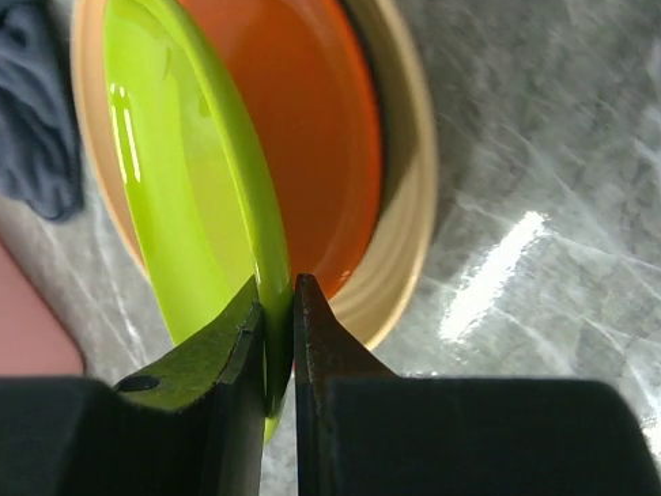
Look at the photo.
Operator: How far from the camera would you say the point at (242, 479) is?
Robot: Around 9.3 centimetres.
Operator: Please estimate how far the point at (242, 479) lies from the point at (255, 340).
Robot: Around 2.5 centimetres.
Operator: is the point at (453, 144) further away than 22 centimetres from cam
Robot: Nope.
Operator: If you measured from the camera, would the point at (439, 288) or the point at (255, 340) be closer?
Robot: The point at (255, 340).
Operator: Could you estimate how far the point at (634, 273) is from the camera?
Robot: Around 15.4 centimetres.
